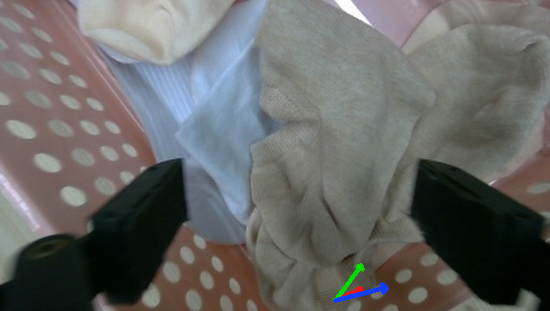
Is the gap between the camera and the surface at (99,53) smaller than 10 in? yes
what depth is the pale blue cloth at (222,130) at 5.2 in
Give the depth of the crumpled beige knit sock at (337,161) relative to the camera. 4.9 in
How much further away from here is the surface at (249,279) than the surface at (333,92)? 1.6 in
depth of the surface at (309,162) 5.2 in
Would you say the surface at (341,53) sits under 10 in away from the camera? yes
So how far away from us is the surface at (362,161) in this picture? 4.9 in
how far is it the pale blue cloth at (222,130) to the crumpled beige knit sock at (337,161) 2.2 in
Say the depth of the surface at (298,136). 5.1 in
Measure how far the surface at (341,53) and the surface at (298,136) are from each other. 1.6 in
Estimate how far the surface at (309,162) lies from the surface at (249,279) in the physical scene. 3.1 in
